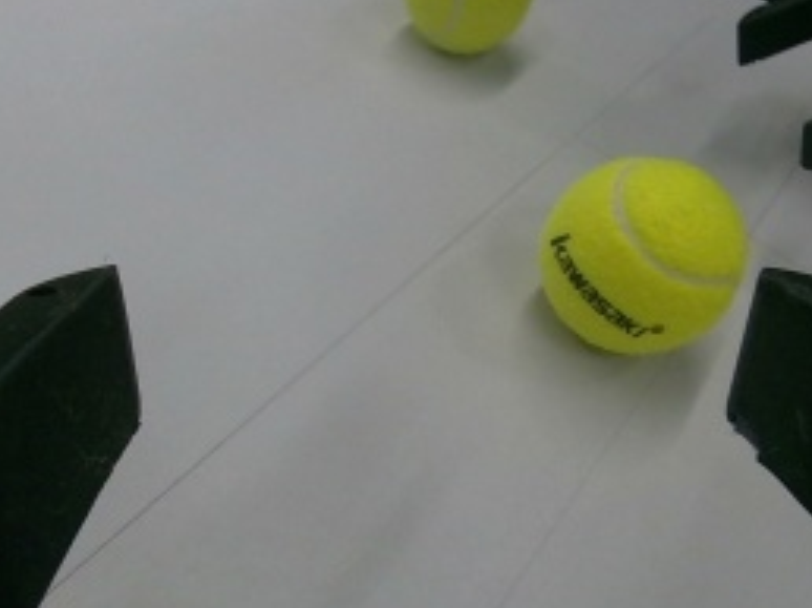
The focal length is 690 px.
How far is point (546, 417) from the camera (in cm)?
22.9
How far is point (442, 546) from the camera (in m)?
0.196
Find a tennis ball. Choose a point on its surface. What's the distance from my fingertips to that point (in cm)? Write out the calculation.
Where the fingertips would meet: at (420, 329), depth ≈ 10.8 cm
Tennis ball: at (643, 256), depth ≈ 20.4 cm
Forward = object depth - fingertip depth = 20.4 - 10.8 = 9.6 cm
Right of the fingertips ≈ 7.1 cm
Down from the fingertips ≈ -2.6 cm
Straight-line distance = sqrt(forward^2 + right^2 + down^2) = sqrt(9.6^2 + 7.1^2 + (-2.6)^2) = 12.2 cm
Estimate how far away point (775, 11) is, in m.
0.319
